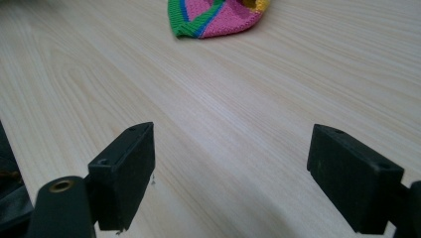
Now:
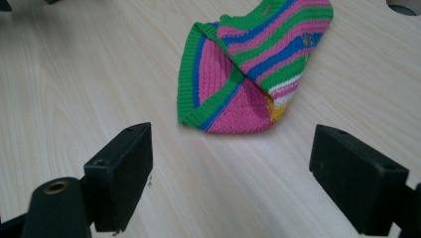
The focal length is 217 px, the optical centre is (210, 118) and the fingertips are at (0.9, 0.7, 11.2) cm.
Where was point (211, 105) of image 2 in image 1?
[201, 19]
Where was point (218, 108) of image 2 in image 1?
[208, 19]
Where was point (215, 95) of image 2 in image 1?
[204, 14]
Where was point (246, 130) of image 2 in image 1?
[237, 26]
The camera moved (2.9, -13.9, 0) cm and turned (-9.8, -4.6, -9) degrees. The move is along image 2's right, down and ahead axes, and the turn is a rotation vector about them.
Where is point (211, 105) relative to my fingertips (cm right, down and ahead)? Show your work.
Match in image 1: (201, 19)
Lens distortion: small
Corrected for the turn = (201, 19) rotated by (9.8, 4.6, 9) degrees = (239, -29)
Parallax in y = -29 - 105 = -134 px
Pixels from centre = -29 - 118 = -147 px
Depth = (focal length · move down - pixels from centre · move ahead) / parallax = (217 · (-13.9) - (-147) · 0) / (-134) = (-3016.3 - 0) / (-134) = -3016.3 / (-134) = 22.5 cm
Right of the camera = (x - centre x) · depth / focal length = (211 - 210) · 22.5 / 217 = 0.1 cm
Down from the camera = (y - centre y) · depth / focal length = (105 - 118) · 22.5 / 217 = -1.3 cm
From the fingertips = (right, down, depth) - fingertips = (0.1, -1.3, 22.5) - (0.9, 0.7, 11.2) = (-0.8, -2.0, 11.3) cm
Between the fingers? no
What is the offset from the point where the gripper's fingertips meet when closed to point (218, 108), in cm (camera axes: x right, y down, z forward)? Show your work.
Match in image 1: (208, 19)
Lens distortion: small
Corrected for the turn = (208, 19) rotated by (9.8, 4.6, 9) degrees = (246, -28)
Parallax in y = -28 - 108 = -136 px
Pixels from centre = -28 - 118 = -146 px
Depth = (focal length · move down - pixels from centre · move ahead) / parallax = (217 · (-13.9) - (-146) · 0) / (-136) = (-3016.3 - 0) / (-136) = -3016.3 / (-136) = 22.2 cm
Right of the camera = (x - centre x) · depth / focal length = (218 - 210) · 22.2 / 217 = 0.8 cm
Down from the camera = (y - centre y) · depth / focal length = (108 - 118) · 22.2 / 217 = -1.0 cm
From the fingertips = (right, down, depth) - fingertips = (0.8, -1.0, 22.2) - (0.9, 0.7, 11.2) = (-0.1, -1.7, 11.0) cm
Between the fingers? no
